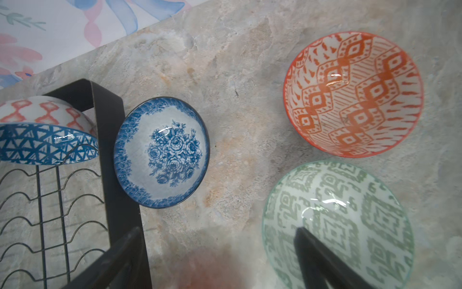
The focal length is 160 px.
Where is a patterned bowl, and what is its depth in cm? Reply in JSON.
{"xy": [353, 92], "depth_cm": 18.8}
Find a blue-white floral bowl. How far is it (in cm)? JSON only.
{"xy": [162, 143], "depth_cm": 23.5}
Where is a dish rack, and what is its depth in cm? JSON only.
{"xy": [82, 93], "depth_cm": 21.4}
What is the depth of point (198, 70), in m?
0.25
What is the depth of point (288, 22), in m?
0.23
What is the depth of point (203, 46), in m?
0.25
